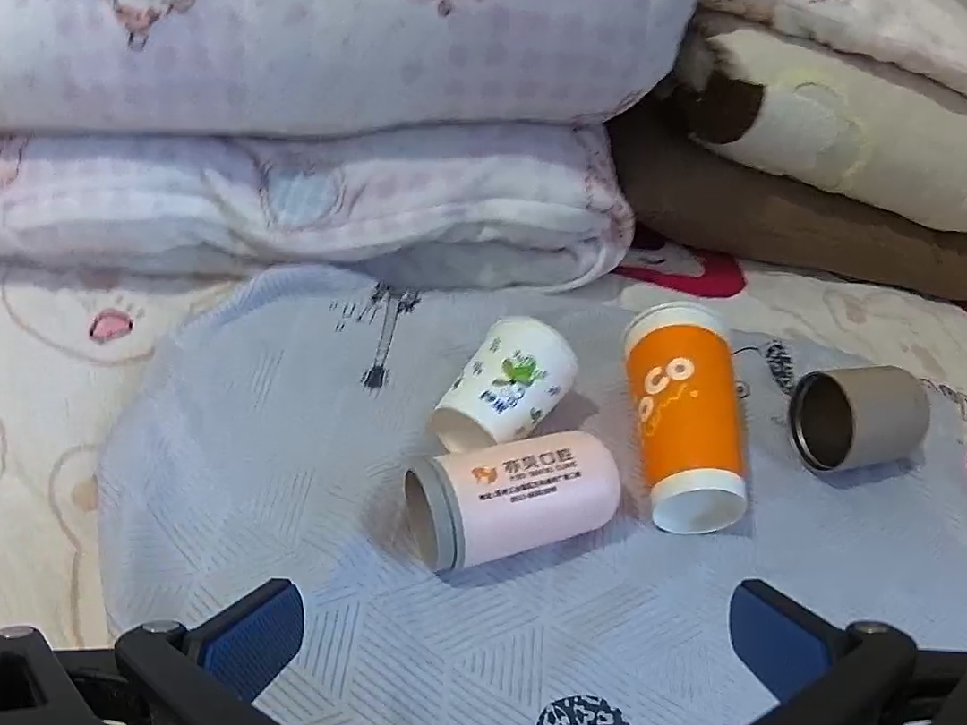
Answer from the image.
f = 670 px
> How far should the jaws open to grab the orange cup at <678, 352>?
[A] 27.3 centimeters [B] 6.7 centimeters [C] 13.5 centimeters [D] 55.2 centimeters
B
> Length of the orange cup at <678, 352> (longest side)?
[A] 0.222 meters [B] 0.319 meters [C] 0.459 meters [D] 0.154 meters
D
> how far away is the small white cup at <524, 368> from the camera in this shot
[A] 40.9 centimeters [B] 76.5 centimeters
A
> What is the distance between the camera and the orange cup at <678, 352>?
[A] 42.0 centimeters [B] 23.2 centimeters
A
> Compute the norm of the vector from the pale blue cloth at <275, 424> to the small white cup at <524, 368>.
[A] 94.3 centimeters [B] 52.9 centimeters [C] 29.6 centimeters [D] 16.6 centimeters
D
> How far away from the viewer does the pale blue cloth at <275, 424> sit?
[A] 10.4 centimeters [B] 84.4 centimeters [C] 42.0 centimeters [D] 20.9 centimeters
C
